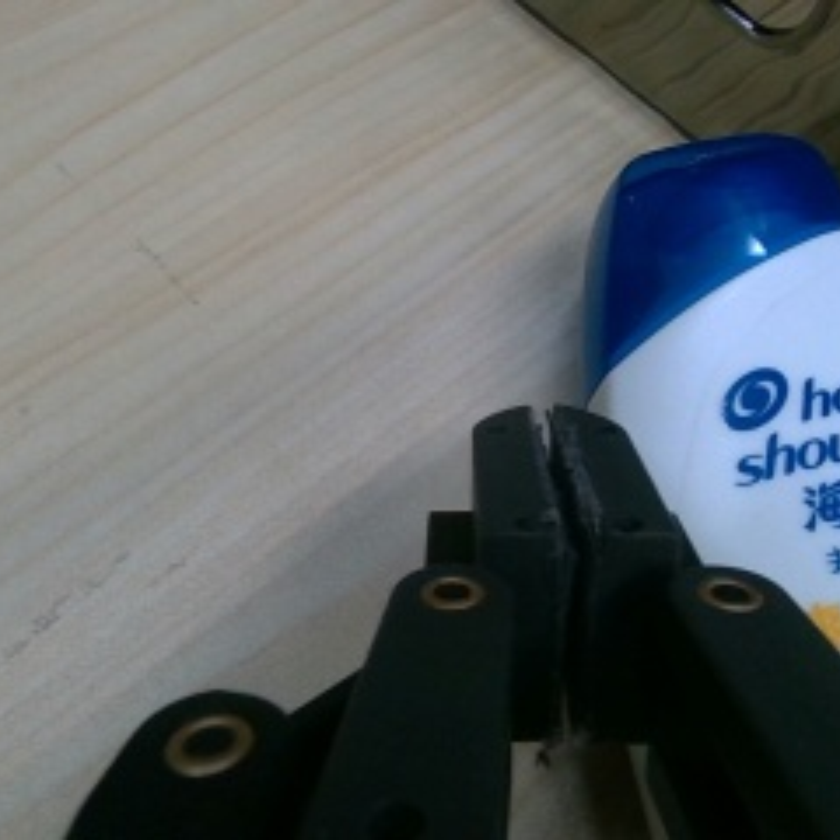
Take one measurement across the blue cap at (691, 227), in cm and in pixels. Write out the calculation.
Real span ≈ 4.5 cm
Edges: (585, 293), (818, 150)
Span in the image = √((818 - 585)² + (293 - 150)²) = 273 px
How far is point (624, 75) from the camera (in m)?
0.166
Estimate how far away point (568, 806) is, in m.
0.104
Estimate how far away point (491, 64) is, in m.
0.171
